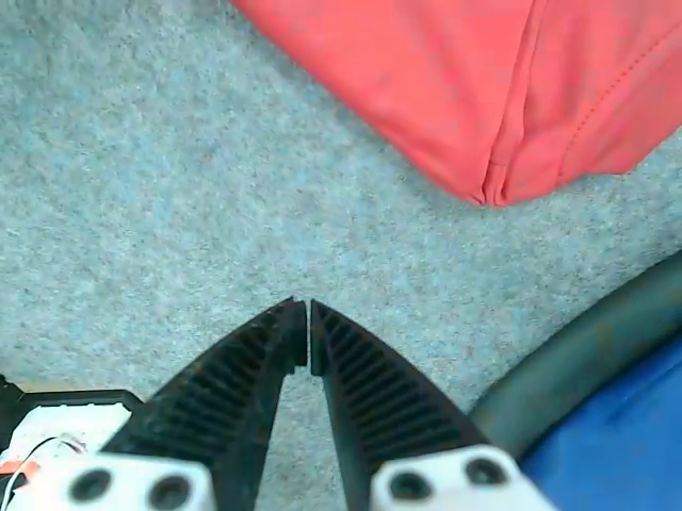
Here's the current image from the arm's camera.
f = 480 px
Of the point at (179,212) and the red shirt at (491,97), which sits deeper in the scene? The point at (179,212)
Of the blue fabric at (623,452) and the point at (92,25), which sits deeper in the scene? The blue fabric at (623,452)
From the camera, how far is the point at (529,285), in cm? 23.0 cm
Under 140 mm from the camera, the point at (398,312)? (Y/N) N
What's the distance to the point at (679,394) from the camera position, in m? 0.216 m
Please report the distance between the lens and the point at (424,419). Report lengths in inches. 3.5 in
